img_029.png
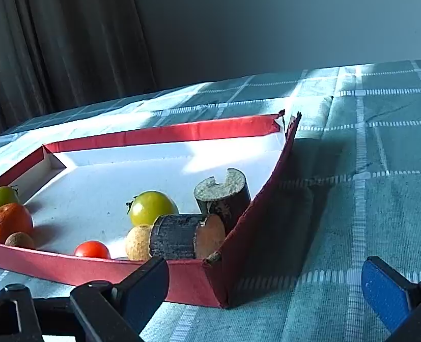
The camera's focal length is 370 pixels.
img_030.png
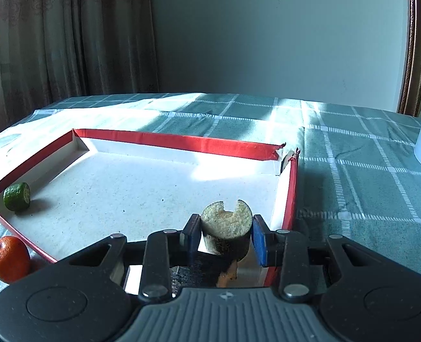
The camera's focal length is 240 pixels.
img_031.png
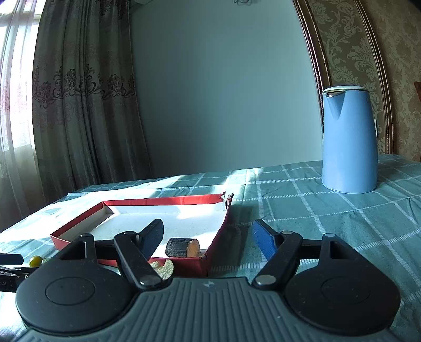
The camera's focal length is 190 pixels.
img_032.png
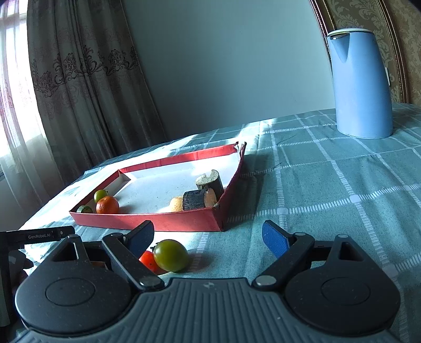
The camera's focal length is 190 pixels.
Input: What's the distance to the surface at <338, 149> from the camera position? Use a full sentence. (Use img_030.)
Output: The z-distance from the camera to the surface at <338, 149> is 12.1 in.
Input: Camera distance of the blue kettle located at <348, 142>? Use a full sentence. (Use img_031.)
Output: The distance between the lens and the blue kettle located at <348, 142> is 12.9 in.
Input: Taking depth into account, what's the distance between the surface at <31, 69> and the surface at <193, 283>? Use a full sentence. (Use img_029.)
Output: Measured in 3D, the distance from the surface at <31, 69> to the surface at <193, 283> is 42.7 in.
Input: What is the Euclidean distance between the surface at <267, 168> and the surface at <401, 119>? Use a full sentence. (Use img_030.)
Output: Taking depth into account, the surface at <267, 168> and the surface at <401, 119> are 16.8 in apart.
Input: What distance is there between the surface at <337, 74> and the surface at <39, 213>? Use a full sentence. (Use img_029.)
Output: The surface at <337, 74> and the surface at <39, 213> are 18.0 in apart.
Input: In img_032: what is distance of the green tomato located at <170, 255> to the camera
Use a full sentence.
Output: Along the camera's viewing axis, the green tomato located at <170, 255> is 6.7 in out.
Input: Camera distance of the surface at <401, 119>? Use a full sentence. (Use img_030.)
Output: The surface at <401, 119> sits 16.5 in from the camera.
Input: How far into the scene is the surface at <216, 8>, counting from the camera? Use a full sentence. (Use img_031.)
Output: The surface at <216, 8> lies at roughly 37.9 in from the camera.
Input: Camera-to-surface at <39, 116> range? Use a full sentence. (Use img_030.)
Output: Looking through the camera, the surface at <39, 116> is about 20.9 in away.
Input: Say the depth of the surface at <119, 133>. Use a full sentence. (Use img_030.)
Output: The camera sees the surface at <119, 133> at a depth of 12.2 in.
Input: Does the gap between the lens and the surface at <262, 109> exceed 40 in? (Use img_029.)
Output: No
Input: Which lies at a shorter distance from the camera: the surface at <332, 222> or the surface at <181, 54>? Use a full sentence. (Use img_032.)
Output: In the depth comparison of the surface at <332, 222> and the surface at <181, 54>, the closer one is the surface at <332, 222>.
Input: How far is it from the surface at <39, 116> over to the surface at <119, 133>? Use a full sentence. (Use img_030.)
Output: The direct distance between the surface at <39, 116> and the surface at <119, 133> works out to 16.7 in.
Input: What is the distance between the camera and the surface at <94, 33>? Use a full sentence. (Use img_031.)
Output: Seen from the camera, the surface at <94, 33> lies at a depth of 36.5 in.
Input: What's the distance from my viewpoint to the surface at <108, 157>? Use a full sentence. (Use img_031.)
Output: The range from the camera to the surface at <108, 157> is 44.0 in.
